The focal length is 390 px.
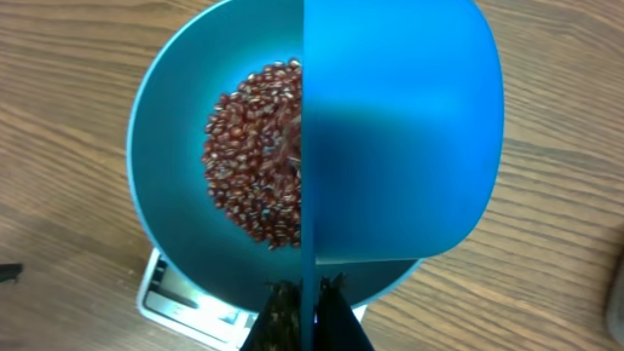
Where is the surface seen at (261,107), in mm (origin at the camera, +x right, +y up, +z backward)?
(-30, 42, -239)

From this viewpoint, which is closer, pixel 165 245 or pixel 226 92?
pixel 165 245

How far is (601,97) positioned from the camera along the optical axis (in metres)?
0.284

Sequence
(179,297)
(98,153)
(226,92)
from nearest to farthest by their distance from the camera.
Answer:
(226,92) → (179,297) → (98,153)

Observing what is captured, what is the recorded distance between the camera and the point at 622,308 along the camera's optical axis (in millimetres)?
260

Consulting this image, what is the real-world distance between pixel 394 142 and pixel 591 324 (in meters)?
0.292

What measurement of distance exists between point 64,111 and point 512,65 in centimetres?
34.4

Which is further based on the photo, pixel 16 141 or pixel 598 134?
pixel 16 141

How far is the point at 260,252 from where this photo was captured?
0.243m

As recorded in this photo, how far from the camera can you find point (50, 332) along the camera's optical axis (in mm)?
302

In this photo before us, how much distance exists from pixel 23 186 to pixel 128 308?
0.409 ft

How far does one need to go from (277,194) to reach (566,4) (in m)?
0.259

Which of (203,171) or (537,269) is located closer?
(203,171)

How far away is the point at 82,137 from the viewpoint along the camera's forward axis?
0.303 metres

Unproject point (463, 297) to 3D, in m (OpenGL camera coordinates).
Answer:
(0.111, -0.088, -0.287)

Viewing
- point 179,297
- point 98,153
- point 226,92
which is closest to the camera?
point 226,92

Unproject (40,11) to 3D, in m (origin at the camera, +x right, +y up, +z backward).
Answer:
(-0.215, 0.130, -0.306)

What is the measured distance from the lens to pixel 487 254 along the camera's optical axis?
0.940ft

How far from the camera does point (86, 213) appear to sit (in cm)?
30.2

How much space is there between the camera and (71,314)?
0.301m

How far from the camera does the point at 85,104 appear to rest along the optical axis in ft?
0.994

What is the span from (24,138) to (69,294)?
0.412ft

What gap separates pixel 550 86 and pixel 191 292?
30.1 cm
